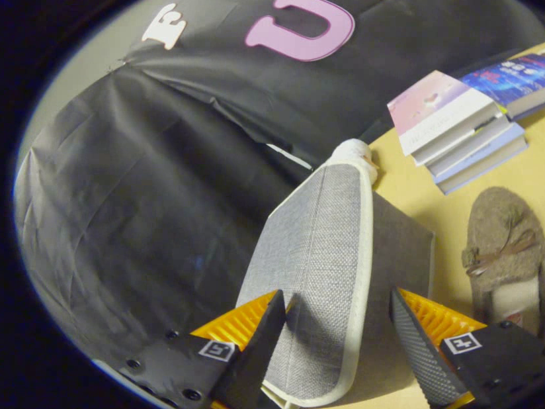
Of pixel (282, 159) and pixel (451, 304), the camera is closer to pixel (451, 304).
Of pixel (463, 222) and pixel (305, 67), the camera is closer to pixel (463, 222).
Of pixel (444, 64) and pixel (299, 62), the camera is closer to pixel (444, 64).
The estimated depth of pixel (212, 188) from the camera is 67.0 cm.
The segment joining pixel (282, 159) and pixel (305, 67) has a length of 41.0 cm.
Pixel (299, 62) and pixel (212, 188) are 54.2 cm apart.
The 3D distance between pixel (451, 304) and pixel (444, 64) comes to 72.4 cm.
